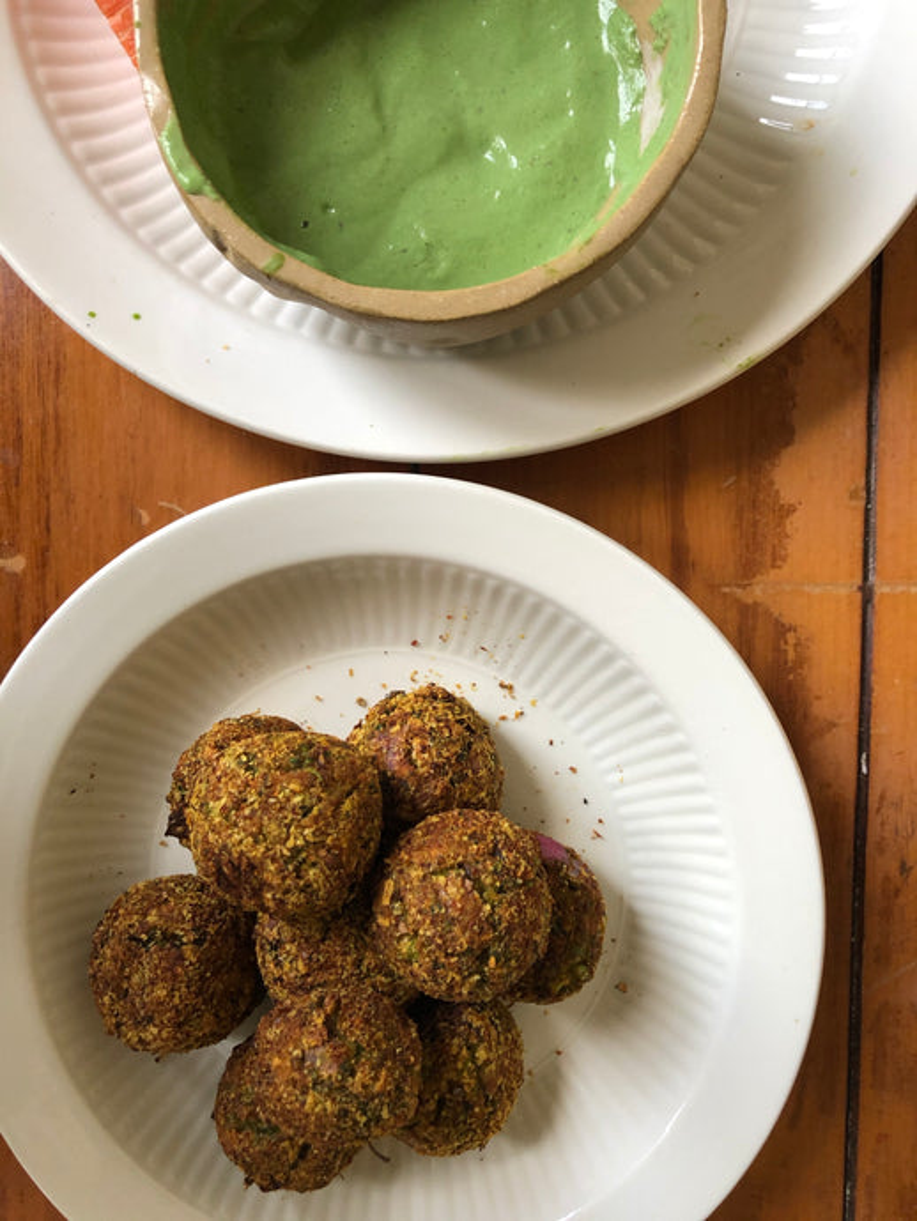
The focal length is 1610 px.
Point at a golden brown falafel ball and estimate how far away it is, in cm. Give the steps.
Pixel: (287, 821)
Endpoints: (190, 841), (381, 804)
Size in the image = √((381 − 190)² + (841 − 804)²) = 195 px
True size ≈ 4.5 cm
Distance = focal length × true size / size in the image = 1610 × 4.5 / 195 = 37.2 cm
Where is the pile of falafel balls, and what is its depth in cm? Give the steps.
Pixel: (347, 936)
Endpoints: (213, 1113), (496, 752)
Size in the image = √((496 − 213)² + (1113 − 752)²) = 459 px
True size ≈ 11.2 cm
Distance = focal length × true size / size in the image = 1610 × 11.2 / 459 = 39.3 cm
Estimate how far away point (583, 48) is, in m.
0.409
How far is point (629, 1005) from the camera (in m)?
0.438
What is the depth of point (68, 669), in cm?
41.9
